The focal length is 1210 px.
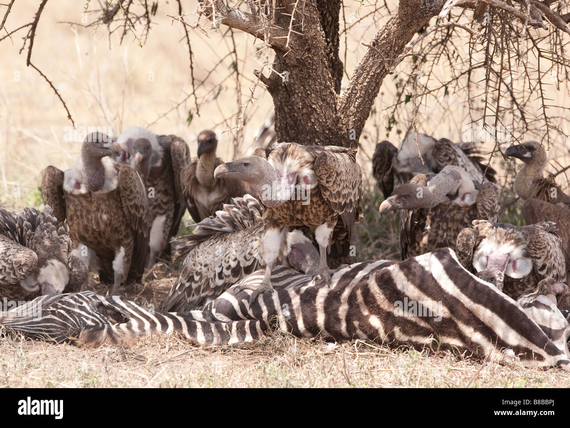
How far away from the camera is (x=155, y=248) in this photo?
1324 cm

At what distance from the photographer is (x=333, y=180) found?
794cm

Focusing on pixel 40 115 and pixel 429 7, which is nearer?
pixel 429 7

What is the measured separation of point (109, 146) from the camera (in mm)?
10626

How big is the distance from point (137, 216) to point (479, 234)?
3.59m

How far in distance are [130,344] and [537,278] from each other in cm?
323

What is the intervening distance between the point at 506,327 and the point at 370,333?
35.2 inches

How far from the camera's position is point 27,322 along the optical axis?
742 cm

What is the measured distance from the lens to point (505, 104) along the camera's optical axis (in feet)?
58.4

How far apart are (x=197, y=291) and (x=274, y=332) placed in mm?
2453

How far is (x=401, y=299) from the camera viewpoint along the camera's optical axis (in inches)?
270

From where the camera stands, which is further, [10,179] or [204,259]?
[10,179]

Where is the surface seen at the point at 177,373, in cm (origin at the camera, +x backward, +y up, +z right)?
(-627, -82, -56)

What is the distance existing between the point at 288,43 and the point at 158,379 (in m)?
2.01

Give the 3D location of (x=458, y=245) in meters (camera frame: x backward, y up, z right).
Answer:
(-8.92, -0.23, 1.28)

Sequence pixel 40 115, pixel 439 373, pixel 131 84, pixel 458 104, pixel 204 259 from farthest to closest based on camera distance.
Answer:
pixel 40 115
pixel 131 84
pixel 458 104
pixel 204 259
pixel 439 373

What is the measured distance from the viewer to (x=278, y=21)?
354 inches

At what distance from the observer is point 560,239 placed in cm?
947

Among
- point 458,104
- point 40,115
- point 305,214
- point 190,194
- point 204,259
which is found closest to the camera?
point 305,214

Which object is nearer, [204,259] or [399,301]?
[399,301]

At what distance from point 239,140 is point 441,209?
6680 millimetres

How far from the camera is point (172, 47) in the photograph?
3247 cm

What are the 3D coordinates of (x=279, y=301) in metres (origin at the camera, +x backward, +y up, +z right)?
(-7.62, -0.55, -0.04)
